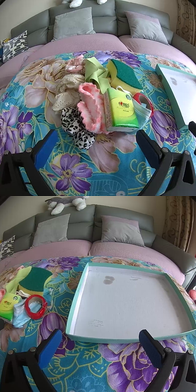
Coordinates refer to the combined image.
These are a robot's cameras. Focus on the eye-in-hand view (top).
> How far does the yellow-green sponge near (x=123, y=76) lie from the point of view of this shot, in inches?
6.9 inches
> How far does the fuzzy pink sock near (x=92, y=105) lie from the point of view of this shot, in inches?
5.1 inches
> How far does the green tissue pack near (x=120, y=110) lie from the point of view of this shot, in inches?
4.8 inches
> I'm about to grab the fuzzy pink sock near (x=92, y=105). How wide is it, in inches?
1.4 inches
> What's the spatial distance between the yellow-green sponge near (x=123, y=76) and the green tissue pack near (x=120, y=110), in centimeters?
8.5 centimeters
